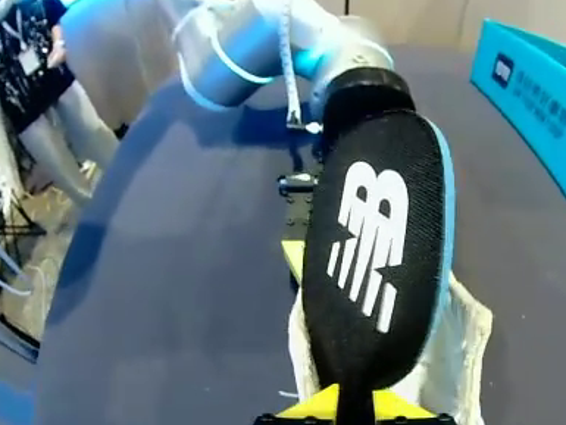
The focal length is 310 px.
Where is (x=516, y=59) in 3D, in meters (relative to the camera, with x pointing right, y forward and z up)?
(0.334, 0.340, 0.266)

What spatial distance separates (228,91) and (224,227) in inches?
6.45

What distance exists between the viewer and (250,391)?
19.3cm

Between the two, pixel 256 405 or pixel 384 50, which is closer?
pixel 256 405

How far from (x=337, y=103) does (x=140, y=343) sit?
0.810 feet

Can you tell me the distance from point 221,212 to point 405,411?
0.27 meters

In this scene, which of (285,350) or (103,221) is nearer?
(285,350)

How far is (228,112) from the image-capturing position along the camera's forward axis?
0.47m

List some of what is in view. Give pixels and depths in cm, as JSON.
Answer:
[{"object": "insole", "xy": [377, 256], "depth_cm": 11.0}]

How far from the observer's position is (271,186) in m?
0.33

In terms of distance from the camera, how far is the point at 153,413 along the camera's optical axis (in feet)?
0.62

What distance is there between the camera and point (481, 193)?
288 mm

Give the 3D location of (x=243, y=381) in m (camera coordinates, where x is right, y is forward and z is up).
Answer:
(-0.034, 0.199, -0.119)

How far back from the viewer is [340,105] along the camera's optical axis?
21.0 centimetres

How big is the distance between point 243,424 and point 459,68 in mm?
724

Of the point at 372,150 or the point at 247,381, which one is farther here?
the point at 247,381

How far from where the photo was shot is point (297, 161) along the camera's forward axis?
357 mm

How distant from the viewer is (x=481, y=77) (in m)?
0.45
